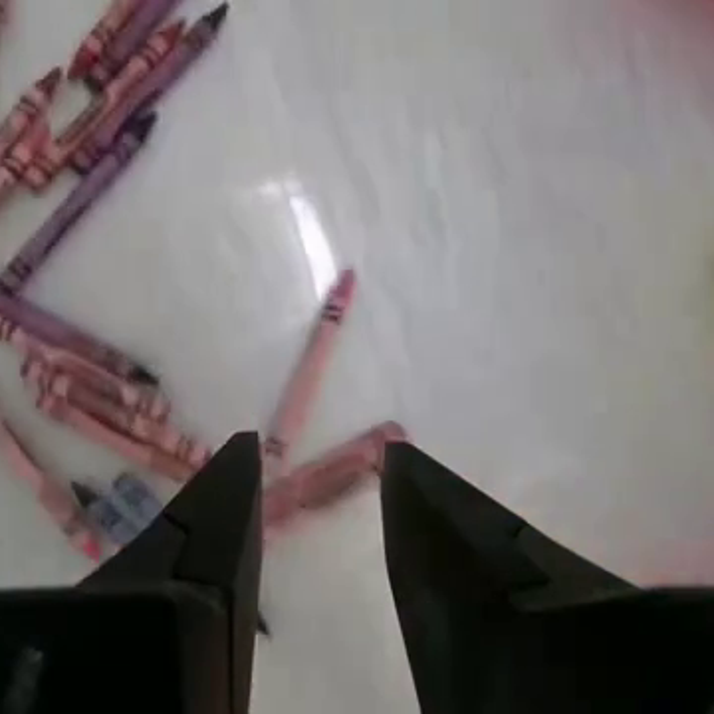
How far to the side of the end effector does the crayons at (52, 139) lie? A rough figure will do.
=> left by 92 millimetres
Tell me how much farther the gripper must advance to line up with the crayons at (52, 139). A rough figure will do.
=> approx. 163 millimetres
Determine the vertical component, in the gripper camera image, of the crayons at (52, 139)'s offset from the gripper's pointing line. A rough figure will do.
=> up by 48 millimetres
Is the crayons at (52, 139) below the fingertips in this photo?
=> no
